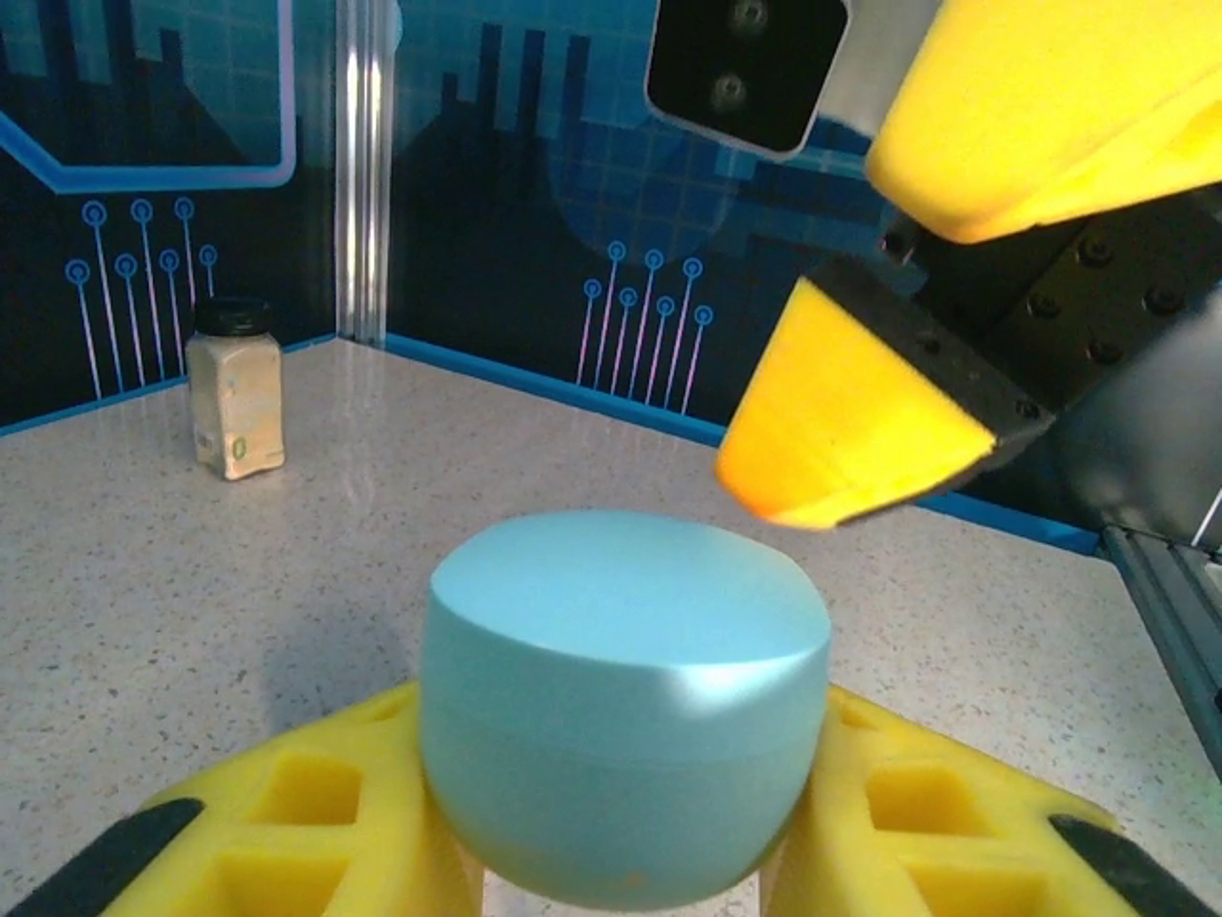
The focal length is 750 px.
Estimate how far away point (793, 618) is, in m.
0.067
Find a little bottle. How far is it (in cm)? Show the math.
Position in the image: (231, 348)
Edges: (232, 296), (236, 478)
Size in pixels = √((236 − 232)² + (478 − 296)²) = 182 px
True size ≈ 11.1 cm
Depth = focal length × true size ÷ size in pixels = 750 × 11.1 ÷ 182 = 45.7 cm
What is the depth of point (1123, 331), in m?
0.148
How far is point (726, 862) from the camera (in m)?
0.059
